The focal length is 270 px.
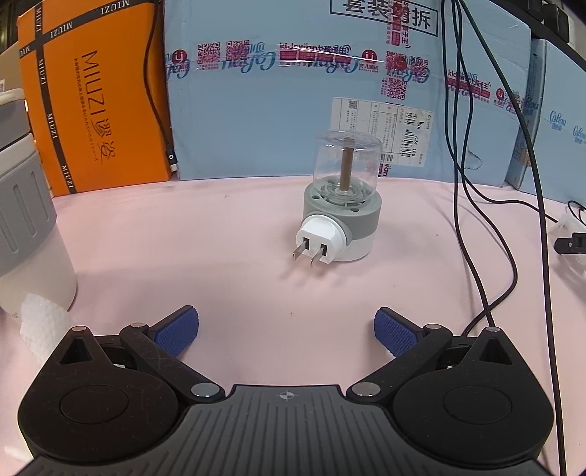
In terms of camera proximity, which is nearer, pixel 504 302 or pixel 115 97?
pixel 504 302

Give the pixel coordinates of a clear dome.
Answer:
[362,160]

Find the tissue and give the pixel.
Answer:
(40, 326)

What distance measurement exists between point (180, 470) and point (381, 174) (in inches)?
13.39

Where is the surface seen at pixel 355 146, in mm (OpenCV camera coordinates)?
(46, -64, 165)

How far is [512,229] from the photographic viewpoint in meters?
0.243

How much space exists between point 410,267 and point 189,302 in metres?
0.160

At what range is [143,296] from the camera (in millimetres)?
168

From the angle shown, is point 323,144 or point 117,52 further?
point 117,52

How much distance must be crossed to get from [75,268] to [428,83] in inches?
16.12

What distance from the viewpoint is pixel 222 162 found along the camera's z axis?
297 millimetres

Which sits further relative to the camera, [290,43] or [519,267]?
[290,43]

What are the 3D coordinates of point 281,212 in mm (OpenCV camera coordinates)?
(-2, -29, 249)

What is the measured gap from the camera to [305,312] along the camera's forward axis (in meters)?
0.162

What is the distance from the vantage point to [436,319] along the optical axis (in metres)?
0.154

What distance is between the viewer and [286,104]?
0.861 ft

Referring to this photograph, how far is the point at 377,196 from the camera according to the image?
0.188 meters

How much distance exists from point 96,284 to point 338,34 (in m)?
0.321

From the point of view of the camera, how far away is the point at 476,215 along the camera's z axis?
25.7 cm
